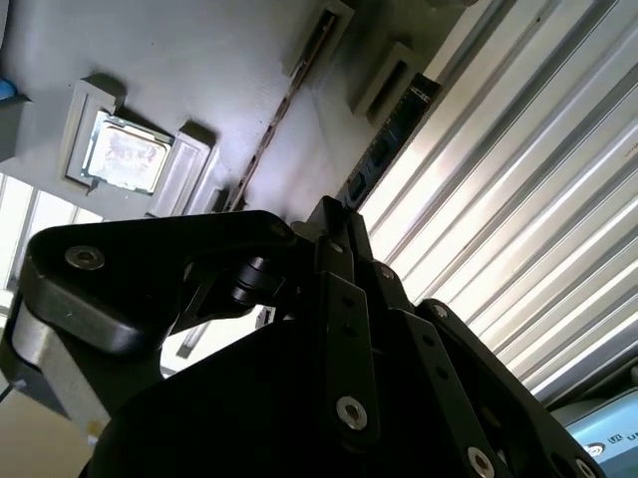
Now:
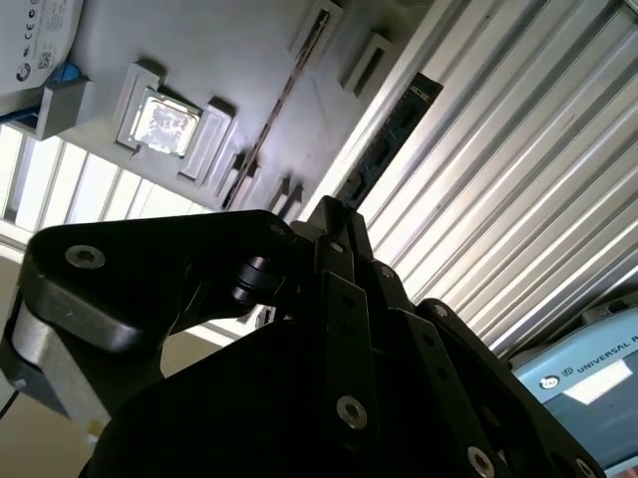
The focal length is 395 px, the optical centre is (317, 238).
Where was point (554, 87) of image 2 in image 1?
[617, 107]
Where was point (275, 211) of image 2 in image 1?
hidden
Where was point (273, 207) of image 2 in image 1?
hidden
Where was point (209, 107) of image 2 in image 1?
[181, 134]
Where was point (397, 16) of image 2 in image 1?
[423, 18]
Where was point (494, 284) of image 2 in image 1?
[528, 334]
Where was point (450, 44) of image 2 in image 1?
[488, 54]
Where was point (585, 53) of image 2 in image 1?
out of view
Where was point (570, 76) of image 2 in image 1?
out of view
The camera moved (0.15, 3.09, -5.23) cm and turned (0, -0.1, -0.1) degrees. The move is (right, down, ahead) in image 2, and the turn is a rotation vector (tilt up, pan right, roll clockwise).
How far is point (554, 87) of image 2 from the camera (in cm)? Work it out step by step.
In image 1: (617, 107)
Lens distortion: small
Without the rotation = (617, 107) rotated by (0, 0.1, 0.1) degrees = (618, 107)
Disparity in x = 618 - 554 = 64 px
Pixels from centre = 618 - 317 = 301 px
Depth = (focal length * move right - pixels from centre * move ahead) / disparity = (395 * 0.15 - 301 * (-5.23)) / 64 = (59.25 - (-1574.23)) / 64 = 1633.48 / 64 = 25.5 cm
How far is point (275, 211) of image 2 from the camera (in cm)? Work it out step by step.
In image 1: hidden, so can't triangulate
Depth ≈ 27.0 cm
